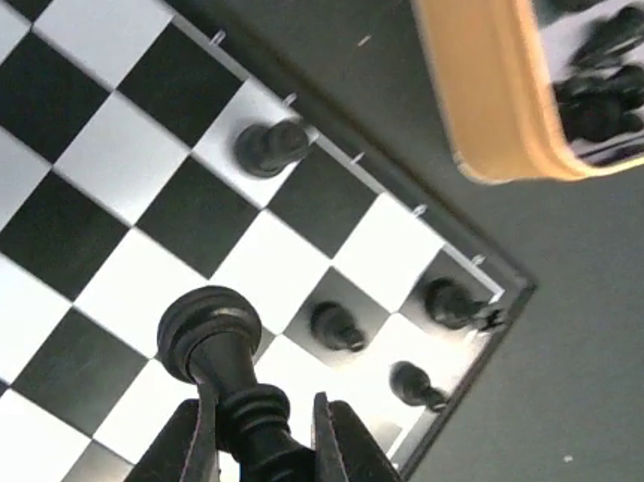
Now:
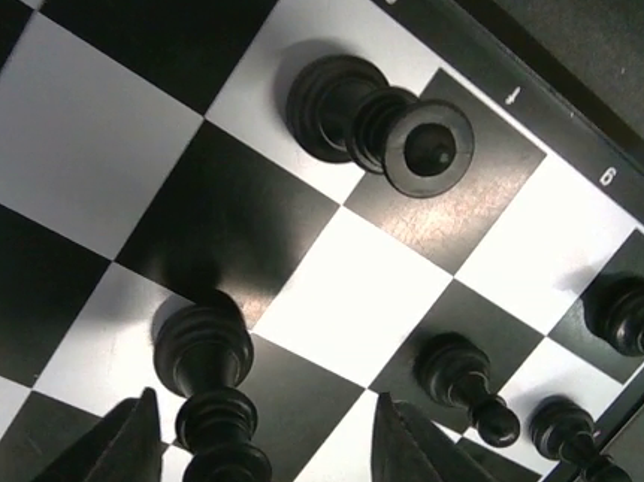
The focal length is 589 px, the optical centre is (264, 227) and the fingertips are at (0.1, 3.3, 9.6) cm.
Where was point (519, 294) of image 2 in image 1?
[374, 283]
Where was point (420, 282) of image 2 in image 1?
[311, 264]
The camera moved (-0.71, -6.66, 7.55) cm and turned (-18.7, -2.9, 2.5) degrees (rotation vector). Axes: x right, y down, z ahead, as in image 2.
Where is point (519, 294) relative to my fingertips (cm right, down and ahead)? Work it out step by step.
In image 1: (374, 283)
Lens distortion: small
Corrected for the turn = (374, 283) rotated by (18.7, 2.9, -2.5) degrees = (407, 82)
Disparity in y = 82 - 294 = -212 px
Pixels from centre = 82 - 227 = -145 px
Depth = (focal length * move down - pixels from centre * move ahead) / disparity = (589 * (-6.66) - (-145) * 7.55) / (-212) = (-3922.74 - (-1094.75)) / (-212) = -2827.99 / (-212) = 13.3 cm
Right of the camera = (x - centre x) * depth / focal length = (519 - 264) * 13.3 / 589 = 5.8 cm
Down from the camera = (y - centre y) * depth / focal length = (294 - 227) * 13.3 / 589 = 1.5 cm
Offset = (right, down, depth) - fingertips = (5.8, 1.5, 13.3) - (0.1, 3.3, 9.6) = (5.7, -1.8, 3.7) cm
Between the fingers? no
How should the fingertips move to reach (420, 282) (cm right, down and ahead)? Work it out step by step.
In image 1: (311, 264)
Lens distortion: small
Corrected for the turn = (311, 264) rotated by (18.7, 2.9, -2.5) degrees = (341, 65)
Disparity in y = 65 - 282 = -217 px
Pixels from centre = 65 - 227 = -162 px
Depth = (focal length * move down - pixels from centre * move ahead) / disparity = (589 * (-6.66) - (-162) * 7.55) / (-217) = (-3922.74 - (-1223.1)) / (-217) = -2699.64 / (-217) = 12.4 cm
Right of the camera = (x - centre x) * depth / focal length = (420 - 264) * 12.4 / 589 = 3.3 cm
Down from the camera = (y - centre y) * depth / focal length = (282 - 227) * 12.4 / 589 = 1.2 cm
Offset = (right, down, depth) - fingertips = (3.3, 1.2, 12.4) - (0.1, 3.3, 9.6) = (3.2, -2.1, 2.8) cm
Between the fingers? no
